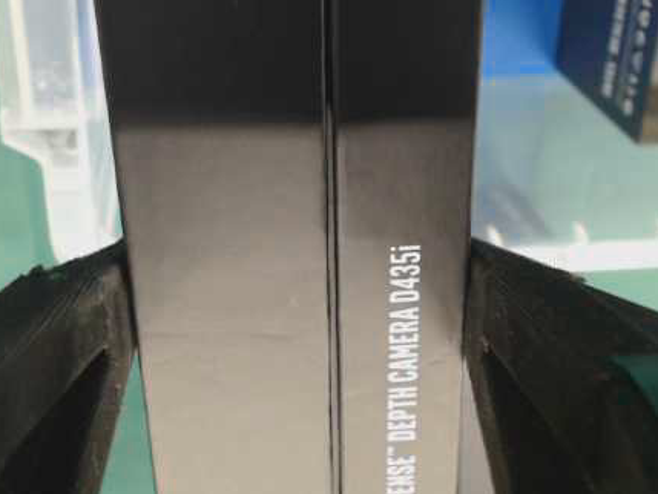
Pixel (184, 71) appears at a camera distance of 0.14 meters.
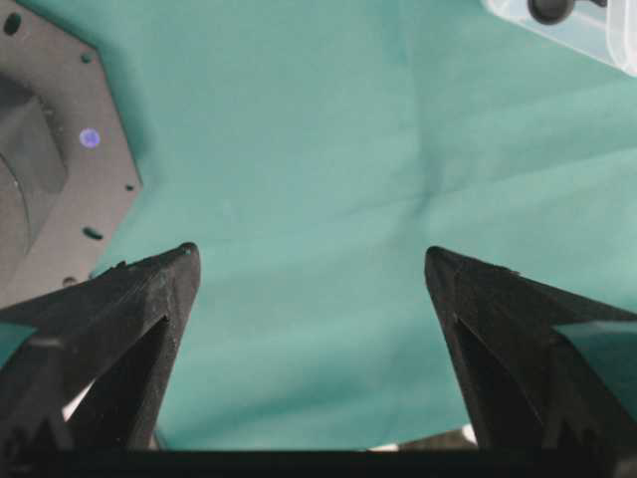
The black base plate at (50, 149) appears at a camera distance of 0.38 meters.
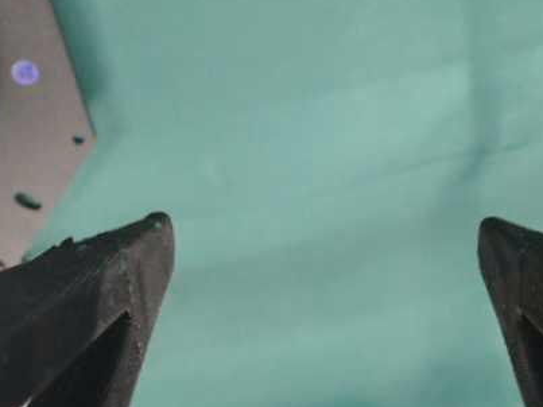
Pixel (333, 124) appears at a camera distance of 0.42 meters.
